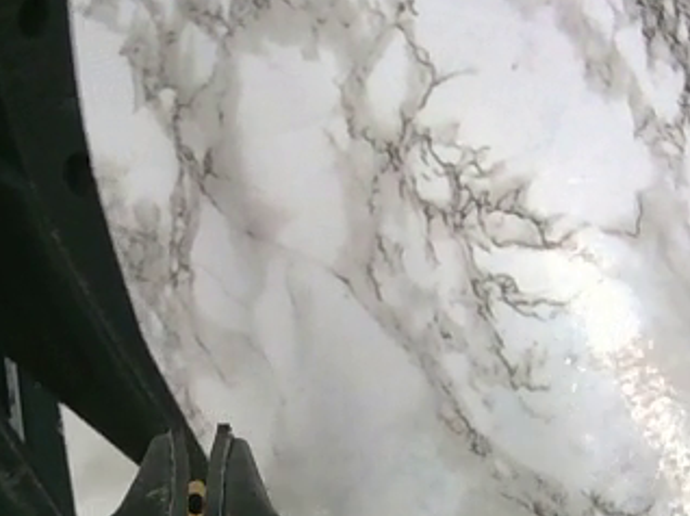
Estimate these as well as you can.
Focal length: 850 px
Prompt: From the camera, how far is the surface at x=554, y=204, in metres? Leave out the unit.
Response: 0.337

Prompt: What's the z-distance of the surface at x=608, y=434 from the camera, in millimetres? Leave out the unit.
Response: 293

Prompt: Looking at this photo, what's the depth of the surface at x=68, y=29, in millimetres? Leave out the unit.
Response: 163

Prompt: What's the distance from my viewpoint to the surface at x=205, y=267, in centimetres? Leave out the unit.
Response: 38.2

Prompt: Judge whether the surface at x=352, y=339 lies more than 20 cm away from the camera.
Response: yes

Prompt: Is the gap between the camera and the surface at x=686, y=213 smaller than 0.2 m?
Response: no

